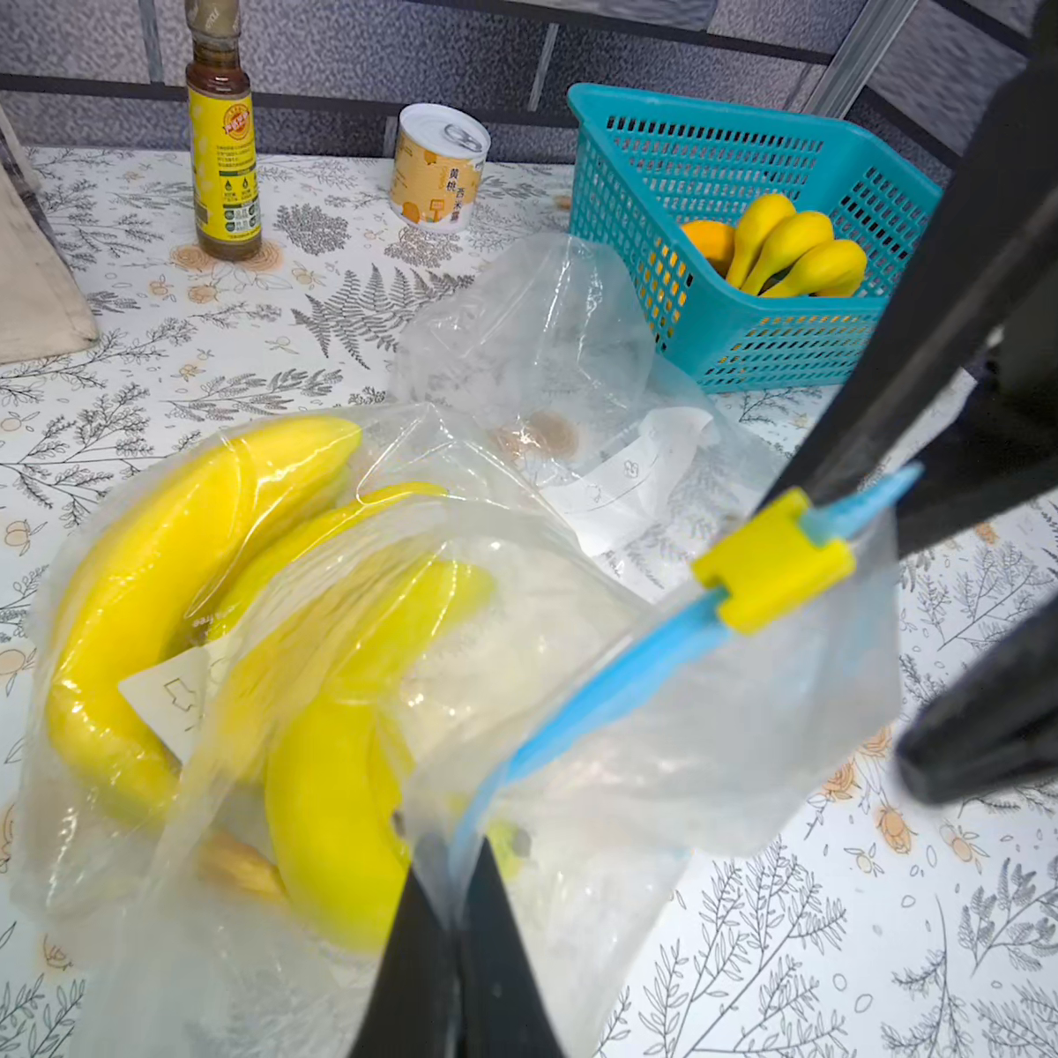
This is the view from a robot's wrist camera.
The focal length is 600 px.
Is the claim 'the banana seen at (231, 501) is not on the left side of the photo' correct? No.
Which edge of the photo, left or right, is the banana nearer to? Left.
